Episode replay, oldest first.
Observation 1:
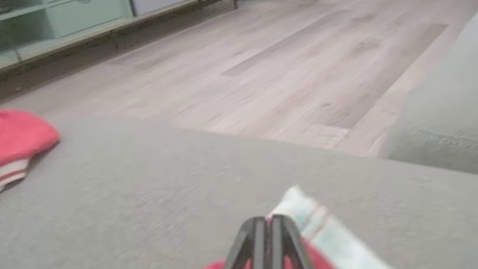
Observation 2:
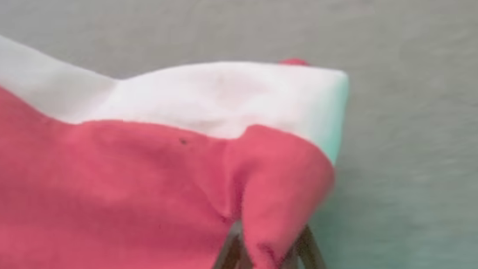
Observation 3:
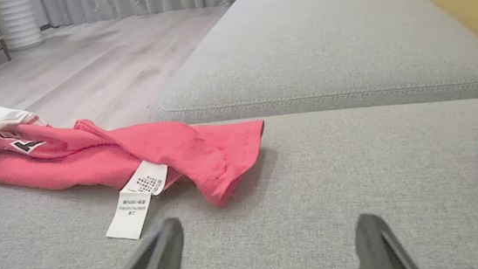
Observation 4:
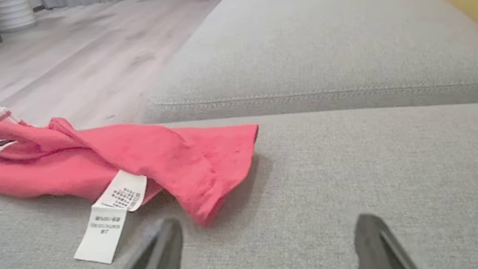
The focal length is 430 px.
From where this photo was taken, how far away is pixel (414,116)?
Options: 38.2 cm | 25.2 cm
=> 38.2 cm
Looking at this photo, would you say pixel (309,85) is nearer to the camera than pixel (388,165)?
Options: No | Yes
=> No
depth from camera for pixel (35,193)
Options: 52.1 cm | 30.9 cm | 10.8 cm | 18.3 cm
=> 30.9 cm
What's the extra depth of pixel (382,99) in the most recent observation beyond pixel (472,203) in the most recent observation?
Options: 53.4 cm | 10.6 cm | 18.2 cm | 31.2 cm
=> 31.2 cm
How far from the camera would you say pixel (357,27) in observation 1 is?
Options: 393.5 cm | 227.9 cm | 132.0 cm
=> 227.9 cm
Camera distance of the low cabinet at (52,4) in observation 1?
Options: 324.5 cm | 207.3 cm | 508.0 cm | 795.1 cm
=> 207.3 cm
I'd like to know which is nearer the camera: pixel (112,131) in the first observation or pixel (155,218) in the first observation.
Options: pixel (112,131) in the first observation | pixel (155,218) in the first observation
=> pixel (155,218) in the first observation
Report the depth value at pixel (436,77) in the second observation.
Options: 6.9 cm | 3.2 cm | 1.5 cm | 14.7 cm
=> 14.7 cm
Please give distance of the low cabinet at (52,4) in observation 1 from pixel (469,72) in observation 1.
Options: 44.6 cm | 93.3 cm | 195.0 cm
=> 195.0 cm
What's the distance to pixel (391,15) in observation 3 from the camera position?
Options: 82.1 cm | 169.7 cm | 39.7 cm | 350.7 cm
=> 82.1 cm
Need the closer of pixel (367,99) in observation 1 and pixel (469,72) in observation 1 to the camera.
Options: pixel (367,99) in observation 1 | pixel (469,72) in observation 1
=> pixel (469,72) in observation 1
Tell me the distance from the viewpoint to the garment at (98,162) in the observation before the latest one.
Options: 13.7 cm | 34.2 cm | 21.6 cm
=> 34.2 cm
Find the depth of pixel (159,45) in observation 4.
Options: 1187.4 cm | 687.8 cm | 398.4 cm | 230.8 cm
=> 230.8 cm
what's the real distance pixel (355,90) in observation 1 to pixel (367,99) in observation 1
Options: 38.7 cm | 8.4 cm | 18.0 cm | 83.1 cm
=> 8.4 cm
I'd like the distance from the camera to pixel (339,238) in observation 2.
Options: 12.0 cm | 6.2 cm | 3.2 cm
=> 12.0 cm
